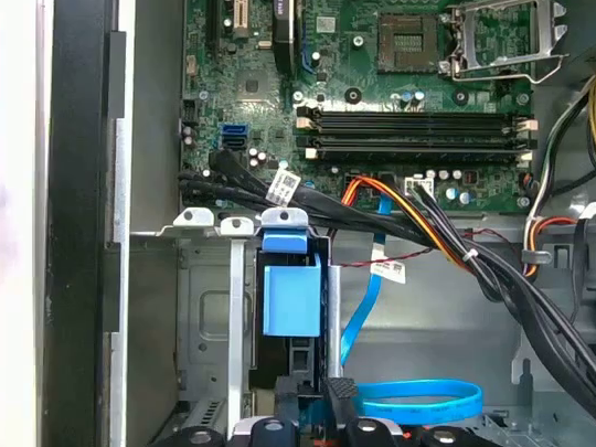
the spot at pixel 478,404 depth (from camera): 0.173 metres
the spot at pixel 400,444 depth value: 0.104 metres
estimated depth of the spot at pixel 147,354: 0.238 metres
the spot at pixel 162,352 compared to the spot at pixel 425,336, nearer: The spot at pixel 162,352
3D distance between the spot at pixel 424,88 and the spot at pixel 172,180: 0.184 metres
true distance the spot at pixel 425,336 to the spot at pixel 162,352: 0.184 metres
